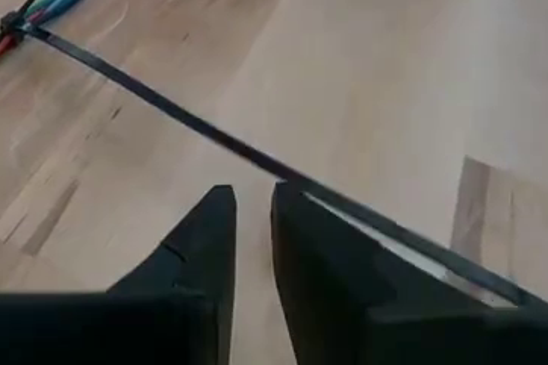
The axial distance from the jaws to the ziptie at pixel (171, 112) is 8 cm.
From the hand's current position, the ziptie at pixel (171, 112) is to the left.
